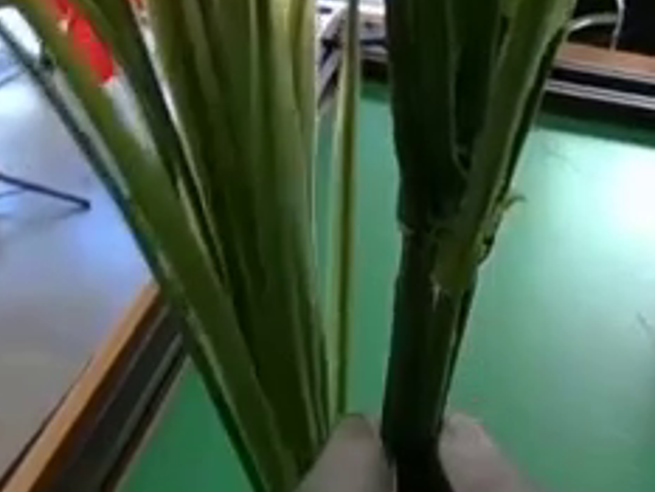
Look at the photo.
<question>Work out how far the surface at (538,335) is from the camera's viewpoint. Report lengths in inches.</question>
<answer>The camera is 17.5 in from the surface at (538,335).</answer>
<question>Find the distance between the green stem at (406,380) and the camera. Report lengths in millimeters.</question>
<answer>Somewhere near 99 mm.</answer>
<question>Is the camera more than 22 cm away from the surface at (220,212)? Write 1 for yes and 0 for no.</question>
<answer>0</answer>
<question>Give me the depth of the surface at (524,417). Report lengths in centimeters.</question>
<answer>Maybe 39.2 cm.</answer>
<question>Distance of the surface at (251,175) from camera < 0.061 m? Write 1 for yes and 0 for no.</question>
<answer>0</answer>
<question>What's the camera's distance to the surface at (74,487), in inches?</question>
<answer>Estimated at 12.8 in.</answer>
